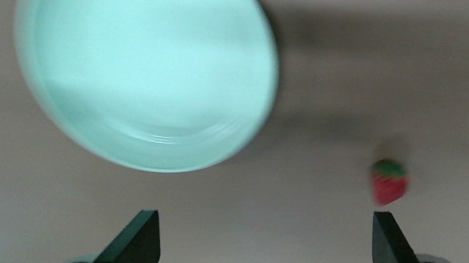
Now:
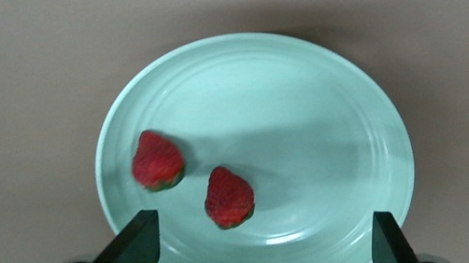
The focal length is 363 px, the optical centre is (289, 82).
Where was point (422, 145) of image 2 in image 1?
[296, 66]
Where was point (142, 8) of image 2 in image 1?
out of view
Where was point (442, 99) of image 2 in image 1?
[316, 29]
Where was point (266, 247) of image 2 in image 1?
[159, 126]
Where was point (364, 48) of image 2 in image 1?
out of view
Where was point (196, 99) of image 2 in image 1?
out of view
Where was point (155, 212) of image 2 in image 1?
on the gripper
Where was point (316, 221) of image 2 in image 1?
[201, 111]
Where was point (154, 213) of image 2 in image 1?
on the gripper
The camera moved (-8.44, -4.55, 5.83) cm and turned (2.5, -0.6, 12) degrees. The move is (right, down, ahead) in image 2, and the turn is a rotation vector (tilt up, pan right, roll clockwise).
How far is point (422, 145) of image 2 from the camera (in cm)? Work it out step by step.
Match in image 1: (296, 66)
Lens distortion: small
With the camera's turn undone = (296, 66) rotated by (-2.5, 0.6, -12) degrees = (298, 80)
Disparity in x = 298 - 422 = -124 px
Pixels from centre = 298 - 289 = 9 px
Depth = (focal length * move right - pixels from centre * move ahead) / disparity = (363 * (-8.44) - 9 * 5.83) / (-124) = (-3063.72 - 52.47) / (-124) = -3116.19 / (-124) = 25.1 cm
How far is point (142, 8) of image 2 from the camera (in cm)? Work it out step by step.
Match in image 1: out of view, so can't triangulate
Depth by eye: about 21.9 cm
